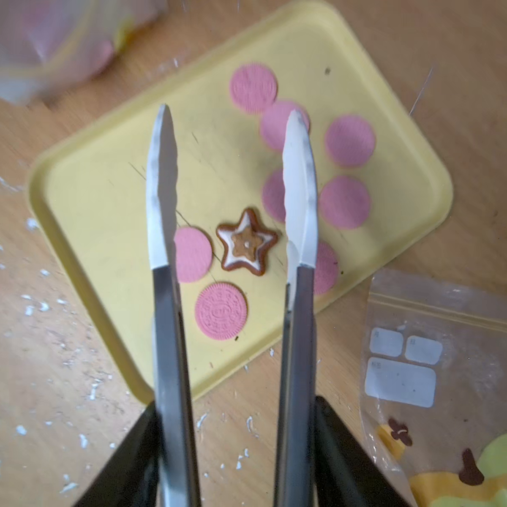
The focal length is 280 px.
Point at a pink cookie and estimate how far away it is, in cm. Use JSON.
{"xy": [221, 309], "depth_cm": 22.9}
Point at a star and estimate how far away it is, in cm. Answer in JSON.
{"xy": [246, 238], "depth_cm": 22.2}
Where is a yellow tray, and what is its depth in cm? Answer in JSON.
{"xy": [85, 192], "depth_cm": 24.1}
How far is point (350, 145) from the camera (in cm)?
24.7
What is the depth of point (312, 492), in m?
0.071
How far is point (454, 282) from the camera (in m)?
0.239
